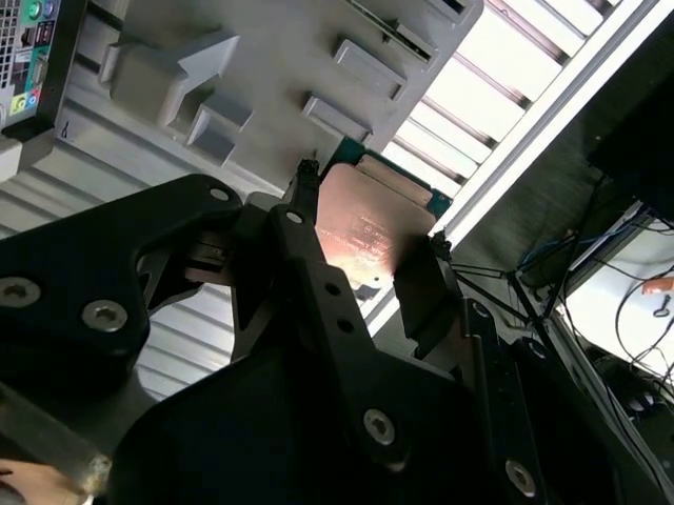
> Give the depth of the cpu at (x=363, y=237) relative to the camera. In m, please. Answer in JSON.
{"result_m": 0.149}
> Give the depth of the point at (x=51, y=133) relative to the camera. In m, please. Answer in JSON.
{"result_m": 0.338}
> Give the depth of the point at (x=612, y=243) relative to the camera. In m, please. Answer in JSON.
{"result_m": 1.213}
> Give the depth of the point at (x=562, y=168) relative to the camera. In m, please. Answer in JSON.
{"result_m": 1.256}
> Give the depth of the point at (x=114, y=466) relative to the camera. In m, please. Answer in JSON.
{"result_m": 0.052}
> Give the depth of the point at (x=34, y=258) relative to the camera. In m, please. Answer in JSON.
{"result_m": 0.066}
